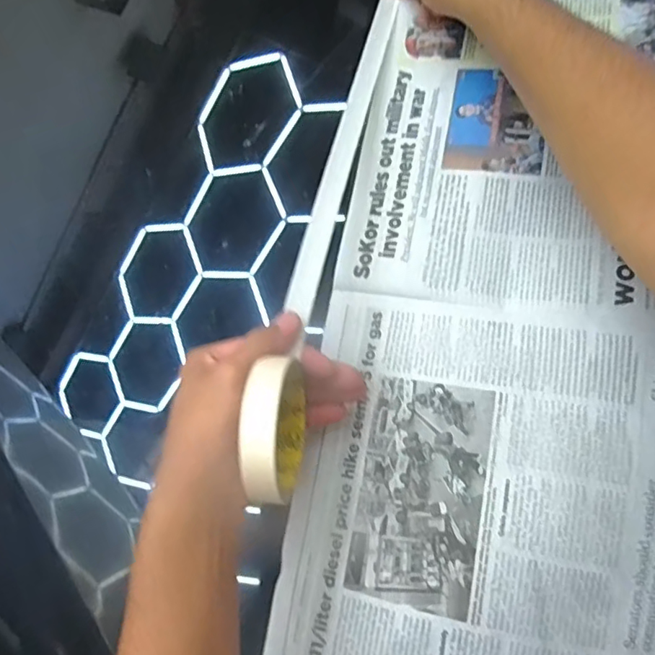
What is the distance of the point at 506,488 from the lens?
0.35 meters

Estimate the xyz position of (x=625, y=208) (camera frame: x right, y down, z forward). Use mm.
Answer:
(159, -63, 286)

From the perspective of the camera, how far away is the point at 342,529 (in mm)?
375

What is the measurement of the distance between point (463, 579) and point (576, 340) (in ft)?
0.57

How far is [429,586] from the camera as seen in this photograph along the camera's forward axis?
346 millimetres

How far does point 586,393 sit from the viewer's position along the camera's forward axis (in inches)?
13.75

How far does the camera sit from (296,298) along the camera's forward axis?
35.9 cm

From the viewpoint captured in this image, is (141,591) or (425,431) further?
(425,431)

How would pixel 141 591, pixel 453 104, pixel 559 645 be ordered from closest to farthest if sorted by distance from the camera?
pixel 141 591
pixel 559 645
pixel 453 104

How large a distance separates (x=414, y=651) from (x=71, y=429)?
3.513ft

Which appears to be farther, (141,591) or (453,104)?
(453,104)

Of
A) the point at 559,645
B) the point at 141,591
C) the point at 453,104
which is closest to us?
the point at 141,591

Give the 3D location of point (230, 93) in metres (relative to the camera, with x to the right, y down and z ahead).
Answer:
(-0.417, -1.005, 2.306)

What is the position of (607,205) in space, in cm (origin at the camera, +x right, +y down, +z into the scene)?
(15.5, -6.7, 29.8)

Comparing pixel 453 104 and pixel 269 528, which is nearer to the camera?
pixel 269 528

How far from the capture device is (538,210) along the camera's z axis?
0.40 m

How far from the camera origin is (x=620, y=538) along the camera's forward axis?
33.0 cm

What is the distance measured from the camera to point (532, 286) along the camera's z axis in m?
0.39

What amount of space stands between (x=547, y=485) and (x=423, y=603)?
0.11 meters

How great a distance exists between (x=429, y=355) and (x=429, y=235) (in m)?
0.09

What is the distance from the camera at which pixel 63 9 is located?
2.33 m

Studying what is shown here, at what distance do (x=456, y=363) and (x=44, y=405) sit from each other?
1084 mm

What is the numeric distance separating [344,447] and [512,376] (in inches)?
5.02
